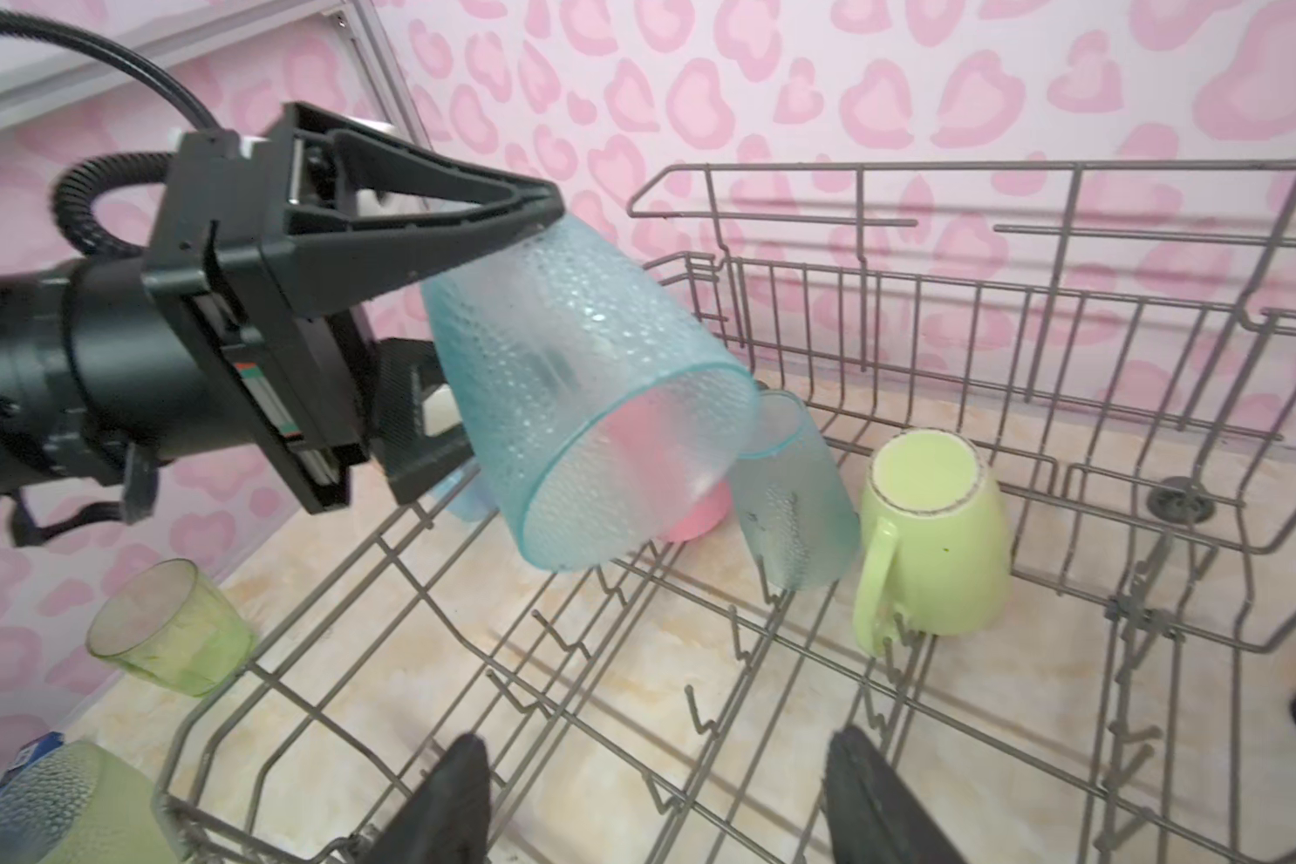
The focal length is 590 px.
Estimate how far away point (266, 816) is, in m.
0.421
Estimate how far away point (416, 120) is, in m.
0.726
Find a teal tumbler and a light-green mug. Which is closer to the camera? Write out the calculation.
Teal tumbler: at (588, 394), depth ≈ 14.0 cm
Light-green mug: at (937, 538), depth ≈ 30.7 cm
Comparison: 14.0 < 30.7
Closer to the camera: teal tumbler
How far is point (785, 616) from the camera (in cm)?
43.9
